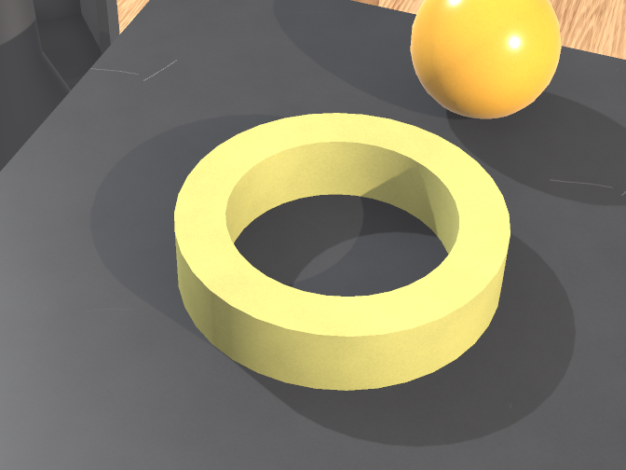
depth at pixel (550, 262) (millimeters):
432
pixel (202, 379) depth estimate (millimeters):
390
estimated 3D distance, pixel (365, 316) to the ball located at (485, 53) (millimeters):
125
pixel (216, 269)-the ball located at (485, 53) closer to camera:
pixel (216, 269)
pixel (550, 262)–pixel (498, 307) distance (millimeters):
30
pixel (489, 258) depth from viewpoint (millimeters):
398
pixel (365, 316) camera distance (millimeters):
378
